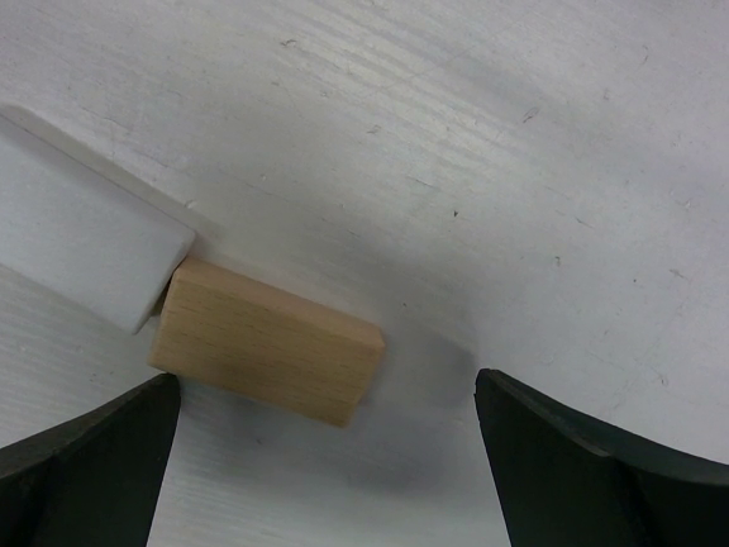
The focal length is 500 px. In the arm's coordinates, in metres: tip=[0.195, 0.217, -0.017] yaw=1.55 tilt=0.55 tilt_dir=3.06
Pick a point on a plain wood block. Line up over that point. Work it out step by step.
Plain wood block: at (267, 342)
Going straight down, the gripper lands at: (329, 371)
Gap right in the image ≈ -0.017 m
Gap up in the image ≈ 0.015 m
Image right, in the arm's axes = (cos(yaw), sin(yaw)) = (cos(1.55), sin(1.55)) = (0.021, 1.000)
Image up, in the arm's axes = (-sin(yaw), cos(yaw)) = (-1.000, 0.021)
Move = gap right × image right + gap up × image up = -0.017 × (0.021, 1.000) + 0.015 × (-1.000, 0.021) = (-0.015, -0.017) m
Target = tip + move = (0.195, 0.217) + (-0.015, -0.017) = (0.180, 0.200) m
Distance to move = √((-0.015)² + (-0.017)²) = 0.023 m
Already lined up (within 0.02 m)? 0.023 ≥ 0.02, so no
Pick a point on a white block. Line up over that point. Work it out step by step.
White block: at (52, 228)
Going straight down, the gripper lands at: (329, 371)
Gap right in the image ≈ -0.068 m
Gap up in the image ≈ 0.045 m
Image right, in the arm's axes = (cos(yaw), sin(yaw)) = (cos(1.55), sin(1.55)) = (0.021, 1.000)
Image up, in the arm's axes = (-sin(yaw), cos(yaw)) = (-1.000, 0.021)
Move = gap right × image right + gap up × image up = -0.068 × (0.021, 1.000) + 0.045 × (-1.000, 0.021) = (-0.046, -0.067) m
Target = tip + move = (0.195, 0.217) + (-0.046, -0.067) = (0.149, 0.150) m
Distance to move = √((-0.046)² + (-0.067)²) = 0.081 m
Already lined up (within 0.02 m)? 0.081 ≥ 0.02, so no
